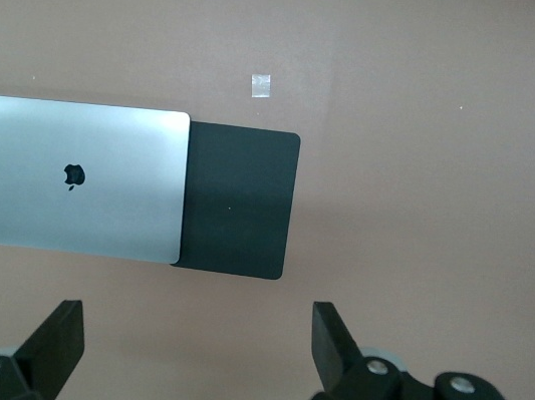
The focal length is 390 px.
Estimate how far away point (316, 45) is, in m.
0.509
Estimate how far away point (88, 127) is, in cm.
52.9
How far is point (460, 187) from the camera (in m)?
0.518
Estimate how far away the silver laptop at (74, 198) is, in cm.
55.0
